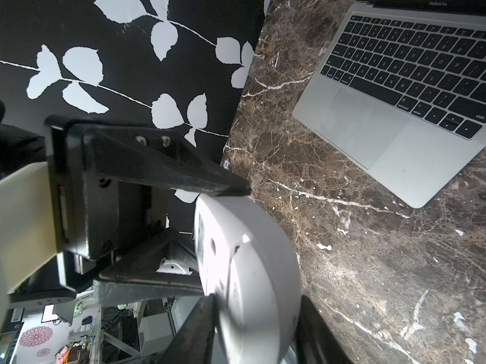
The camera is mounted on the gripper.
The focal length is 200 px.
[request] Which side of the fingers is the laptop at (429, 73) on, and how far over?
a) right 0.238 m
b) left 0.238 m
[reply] a
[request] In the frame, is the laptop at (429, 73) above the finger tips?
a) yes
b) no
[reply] a
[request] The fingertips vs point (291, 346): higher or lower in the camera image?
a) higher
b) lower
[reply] a
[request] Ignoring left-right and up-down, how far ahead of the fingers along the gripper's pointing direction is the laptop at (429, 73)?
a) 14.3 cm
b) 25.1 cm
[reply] b
